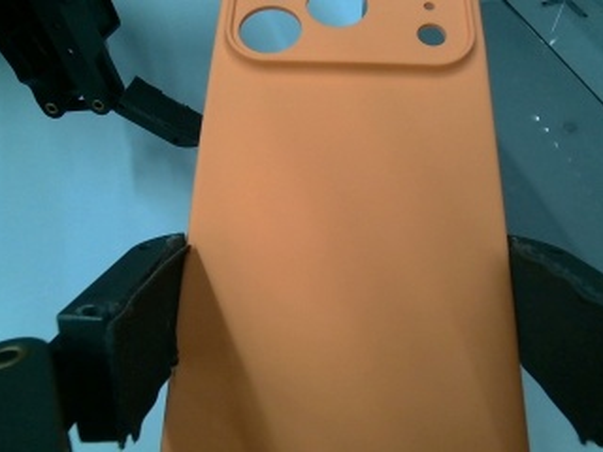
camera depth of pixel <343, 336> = 7.8 cm
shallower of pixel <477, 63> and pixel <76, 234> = pixel <477, 63>
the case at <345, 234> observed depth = 8.2 cm
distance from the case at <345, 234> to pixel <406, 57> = 4.3 cm
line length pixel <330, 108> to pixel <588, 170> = 18.5 cm
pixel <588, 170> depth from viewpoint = 20.9 cm
